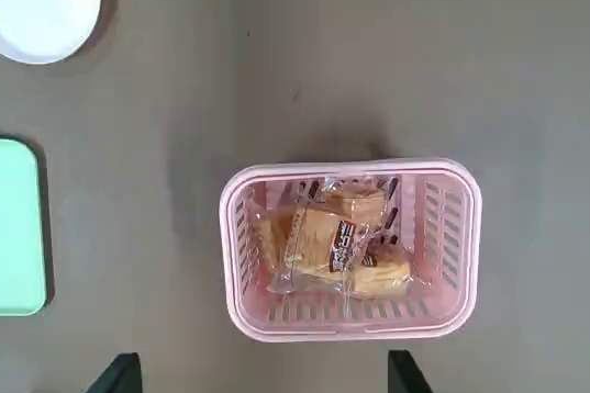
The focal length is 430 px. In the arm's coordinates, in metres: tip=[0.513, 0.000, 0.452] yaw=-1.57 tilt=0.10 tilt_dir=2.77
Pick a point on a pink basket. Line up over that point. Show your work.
Pink basket: at (435, 198)
Where the gripper would land: (298, 177)
Error right in the picture: about 0.172 m
Error up in the picture: about -0.017 m
Picture right, in the arm's axes = (cos(yaw), sin(yaw)) = (cos(-1.57), sin(-1.57)) = (0.001, -1.000)
Picture up, in the arm's axes = (-sin(yaw), cos(yaw)) = (1.000, 0.001)
Move = error right * picture right + error up * picture up = 0.172 * (0.001, -1.000) + (-0.017) * (1.000, 0.001) = (-0.017, -0.172) m
Goal = tip + move = (0.513, 0.000) + (-0.017, -0.172) = (0.496, -0.172) m
Length of the move = sqrt((-0.017)^2 + (-0.172)^2) = 0.173 m
Lined up before moving (within 0.02 m)? 0.173 >= 0.02, so no
